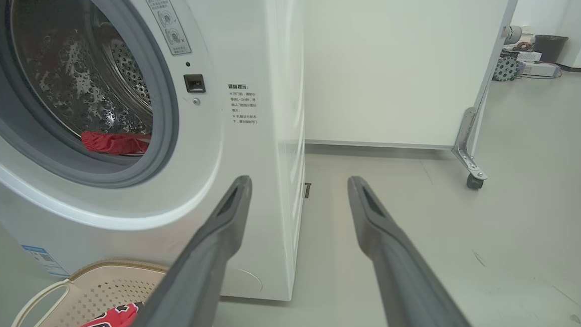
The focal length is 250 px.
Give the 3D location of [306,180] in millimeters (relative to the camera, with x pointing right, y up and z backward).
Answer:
(58, -63, -910)

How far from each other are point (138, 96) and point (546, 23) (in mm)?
3598

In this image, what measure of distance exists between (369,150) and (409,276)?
105.6 centimetres

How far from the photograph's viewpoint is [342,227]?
696 mm

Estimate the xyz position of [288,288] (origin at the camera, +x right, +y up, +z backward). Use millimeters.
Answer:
(-3, -249, -469)

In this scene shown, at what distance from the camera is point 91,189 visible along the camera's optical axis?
0.395 metres

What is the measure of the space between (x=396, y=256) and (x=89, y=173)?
1.540ft

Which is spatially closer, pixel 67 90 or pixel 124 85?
pixel 67 90

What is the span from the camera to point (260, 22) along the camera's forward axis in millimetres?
239

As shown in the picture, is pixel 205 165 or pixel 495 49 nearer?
pixel 205 165

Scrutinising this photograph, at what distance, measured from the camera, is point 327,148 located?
1.104 metres

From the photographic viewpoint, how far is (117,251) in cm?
44.3

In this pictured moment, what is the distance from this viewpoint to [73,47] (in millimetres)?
584

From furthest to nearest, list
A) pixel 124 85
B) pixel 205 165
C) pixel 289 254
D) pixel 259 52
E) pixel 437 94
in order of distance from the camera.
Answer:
pixel 437 94 > pixel 124 85 > pixel 289 254 > pixel 205 165 > pixel 259 52

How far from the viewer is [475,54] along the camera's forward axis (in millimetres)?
752

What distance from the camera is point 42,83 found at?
1.496 ft

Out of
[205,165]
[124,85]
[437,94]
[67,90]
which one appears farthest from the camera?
[437,94]

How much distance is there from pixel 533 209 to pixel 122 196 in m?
1.072

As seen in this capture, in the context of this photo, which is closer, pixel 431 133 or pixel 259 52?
pixel 259 52

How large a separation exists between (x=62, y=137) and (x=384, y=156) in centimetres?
99.3

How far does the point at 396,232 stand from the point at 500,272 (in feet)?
2.292

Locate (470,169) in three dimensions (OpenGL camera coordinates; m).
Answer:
(0.611, -0.019, -0.817)

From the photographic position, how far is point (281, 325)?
473 mm
